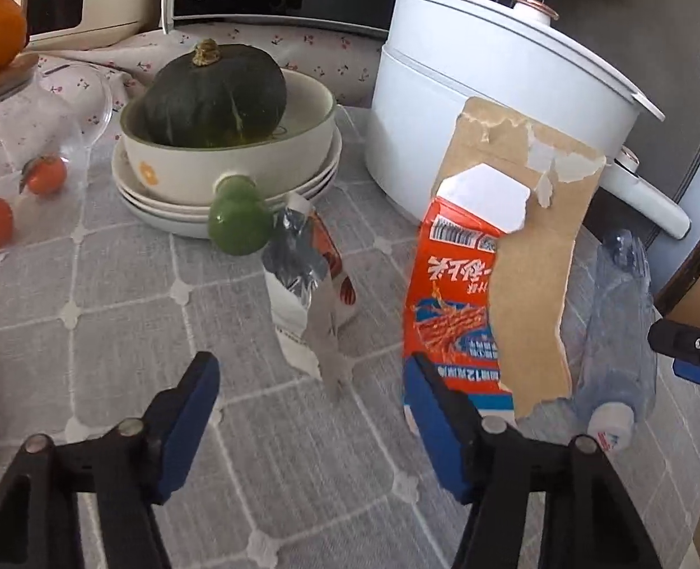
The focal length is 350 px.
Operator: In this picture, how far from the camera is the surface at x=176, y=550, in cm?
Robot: 9.5
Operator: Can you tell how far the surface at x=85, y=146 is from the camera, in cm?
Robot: 21.2
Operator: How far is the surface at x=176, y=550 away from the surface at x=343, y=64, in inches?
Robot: 17.2
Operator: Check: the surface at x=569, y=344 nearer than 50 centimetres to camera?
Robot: yes
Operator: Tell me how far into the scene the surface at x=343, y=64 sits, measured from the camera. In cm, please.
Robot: 33.5
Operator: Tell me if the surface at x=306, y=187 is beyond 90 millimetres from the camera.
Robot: yes
